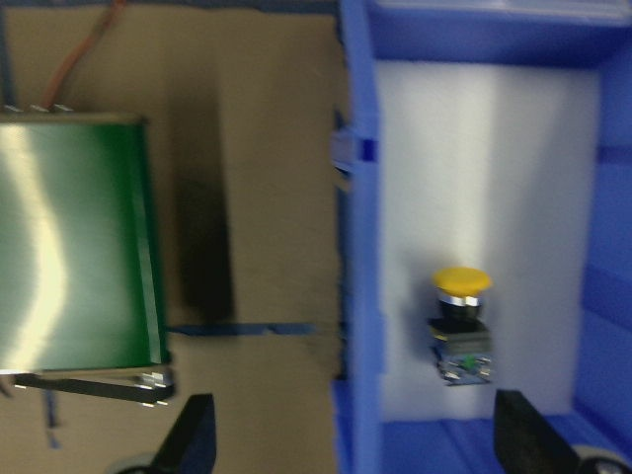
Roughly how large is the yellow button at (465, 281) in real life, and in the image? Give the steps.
Physical size ≈ 4.2 cm
Endpoints: (434, 281), (492, 281)
Size in pixels = 492 - 434 = 58 px
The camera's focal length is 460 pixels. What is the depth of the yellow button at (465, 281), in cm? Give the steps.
Distance from the camera = focal length · physical size / size in pixels = 460 · 4.2 / 58 = 33.3 cm
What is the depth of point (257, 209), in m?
0.36
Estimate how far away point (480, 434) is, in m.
0.36
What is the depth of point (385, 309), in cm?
36.5
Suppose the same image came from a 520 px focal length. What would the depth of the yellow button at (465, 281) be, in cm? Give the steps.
Distance from the camera = focal length · physical size / size in pixels = 520 · 4.2 / 58 = 37.7 cm
